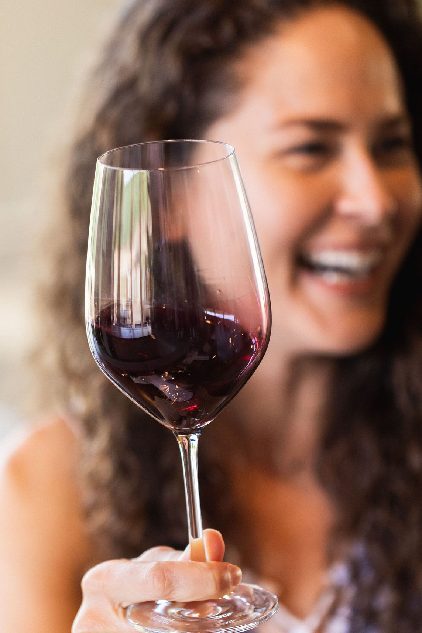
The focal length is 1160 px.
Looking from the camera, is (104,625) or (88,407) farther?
(88,407)

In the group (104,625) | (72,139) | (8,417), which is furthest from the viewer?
(8,417)

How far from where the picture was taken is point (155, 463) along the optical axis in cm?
137

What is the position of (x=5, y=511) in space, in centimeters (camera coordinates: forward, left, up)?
(135, 24, -23)

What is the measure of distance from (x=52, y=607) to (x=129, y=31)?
2.18 feet

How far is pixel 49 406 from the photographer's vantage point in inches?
61.1

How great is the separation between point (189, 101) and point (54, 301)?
329 millimetres

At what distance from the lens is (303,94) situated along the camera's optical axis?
1.24m

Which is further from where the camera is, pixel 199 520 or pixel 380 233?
pixel 380 233

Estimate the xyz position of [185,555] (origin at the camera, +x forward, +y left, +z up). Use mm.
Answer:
(734, 17, -152)

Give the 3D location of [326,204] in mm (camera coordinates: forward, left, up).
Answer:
(1205, -119, 115)

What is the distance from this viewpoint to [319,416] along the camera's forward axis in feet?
4.80

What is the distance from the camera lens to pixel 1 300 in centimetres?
400

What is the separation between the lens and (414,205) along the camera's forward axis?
51.3 inches

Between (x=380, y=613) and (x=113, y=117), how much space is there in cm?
64

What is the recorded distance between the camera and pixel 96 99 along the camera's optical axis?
1391mm

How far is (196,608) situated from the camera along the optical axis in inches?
27.9

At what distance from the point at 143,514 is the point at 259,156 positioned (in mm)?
427

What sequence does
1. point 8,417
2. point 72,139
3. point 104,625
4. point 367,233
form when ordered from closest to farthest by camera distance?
point 104,625 < point 367,233 < point 72,139 < point 8,417

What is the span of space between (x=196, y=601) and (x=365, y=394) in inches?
30.5

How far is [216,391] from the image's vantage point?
73cm

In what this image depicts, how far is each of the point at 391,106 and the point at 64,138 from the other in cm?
45

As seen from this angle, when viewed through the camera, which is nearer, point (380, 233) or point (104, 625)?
point (104, 625)
